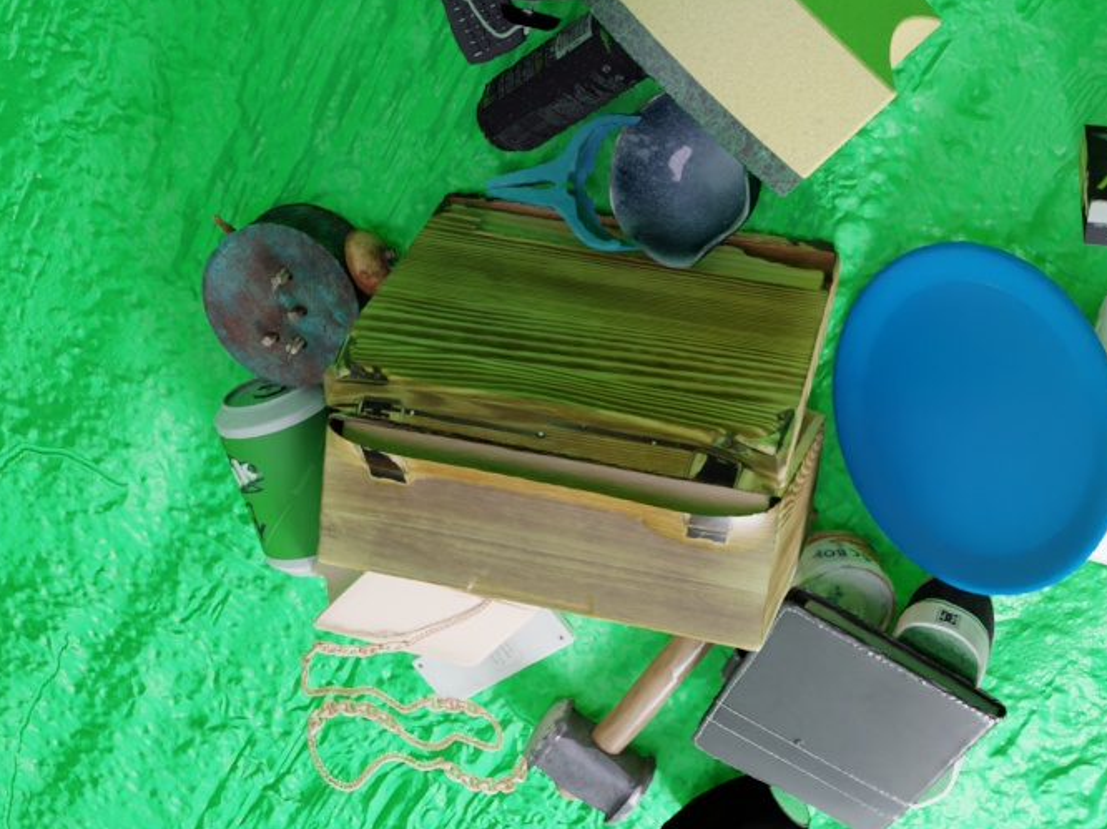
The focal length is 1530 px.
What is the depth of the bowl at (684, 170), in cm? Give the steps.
Opposite edges: (619, 131), (731, 234)
Real span ≈ 9.6 cm
Span in the image = √((731 - 619)² + (234 - 131)²) = 152 px
Depth = focal length × real span / span in the image = 1530 × 9.6 / 152 = 96.6 cm
